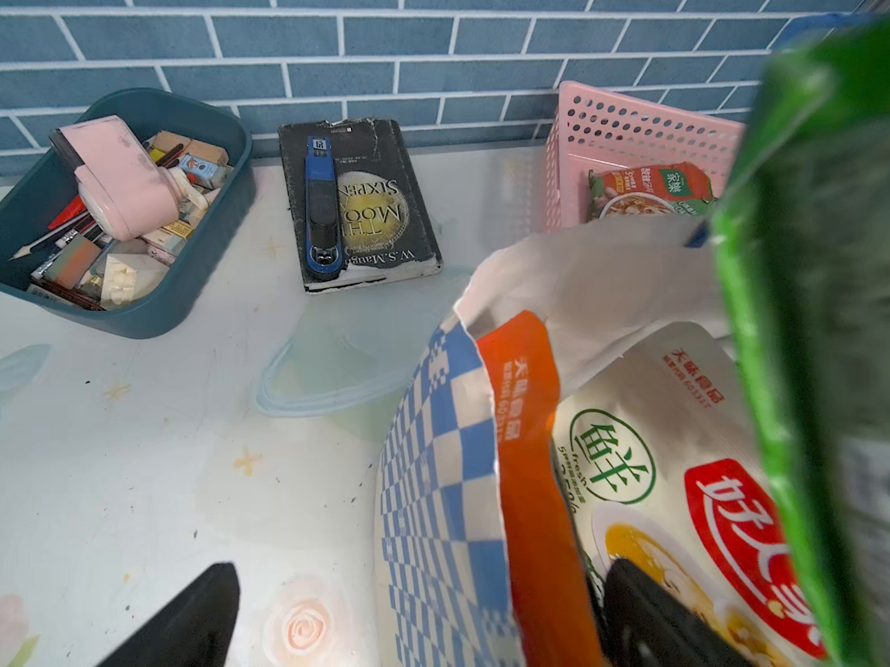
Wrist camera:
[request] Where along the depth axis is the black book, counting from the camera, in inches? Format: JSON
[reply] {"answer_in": 16.3}
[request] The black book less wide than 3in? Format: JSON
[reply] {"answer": false}
